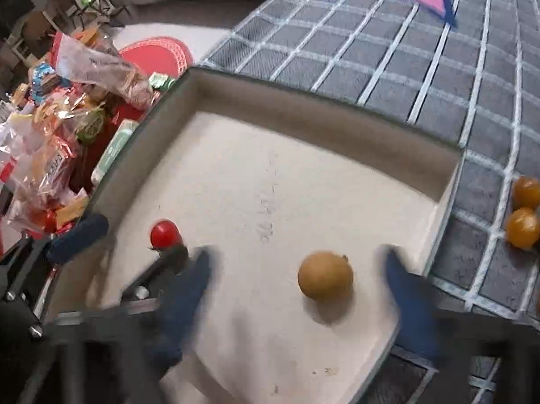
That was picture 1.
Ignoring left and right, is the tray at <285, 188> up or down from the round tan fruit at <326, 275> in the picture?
Up.
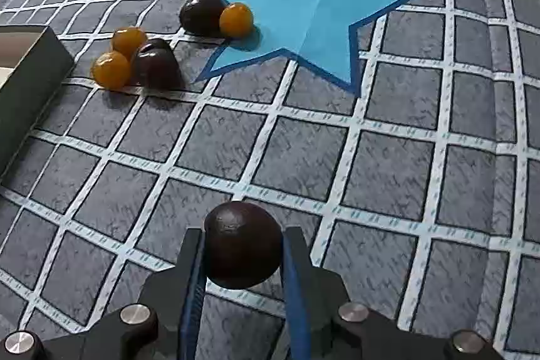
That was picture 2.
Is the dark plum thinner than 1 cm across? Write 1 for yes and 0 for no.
0
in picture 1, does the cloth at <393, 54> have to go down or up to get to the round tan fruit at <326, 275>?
Down.
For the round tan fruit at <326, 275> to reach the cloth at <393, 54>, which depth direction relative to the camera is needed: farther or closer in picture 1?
Farther.
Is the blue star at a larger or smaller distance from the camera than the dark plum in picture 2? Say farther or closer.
Farther.
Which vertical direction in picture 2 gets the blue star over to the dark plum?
Down.
